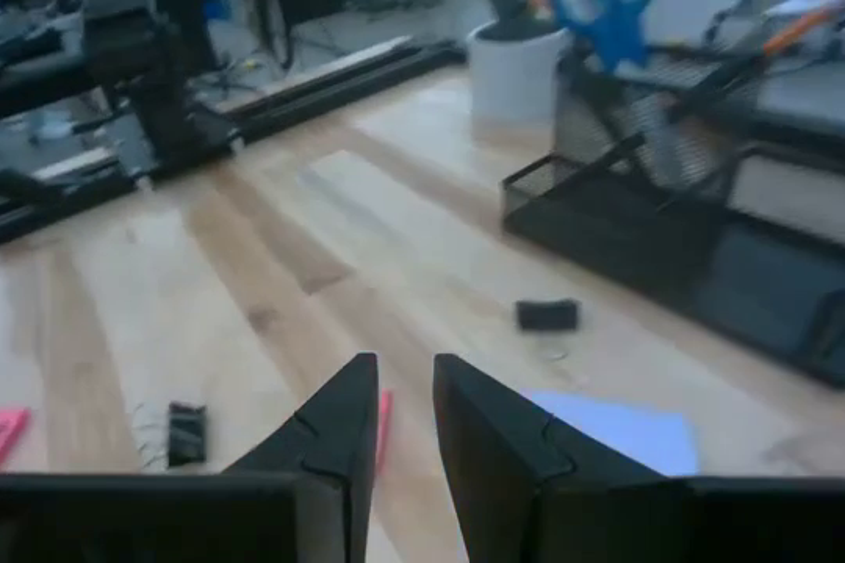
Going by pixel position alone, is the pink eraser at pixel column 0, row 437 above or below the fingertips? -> below
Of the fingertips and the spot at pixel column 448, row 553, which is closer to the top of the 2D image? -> the fingertips
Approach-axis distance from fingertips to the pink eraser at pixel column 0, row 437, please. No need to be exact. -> roughly 146 mm
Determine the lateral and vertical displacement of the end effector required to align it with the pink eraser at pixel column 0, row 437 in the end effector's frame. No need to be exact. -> 217 mm to the left, 130 mm down
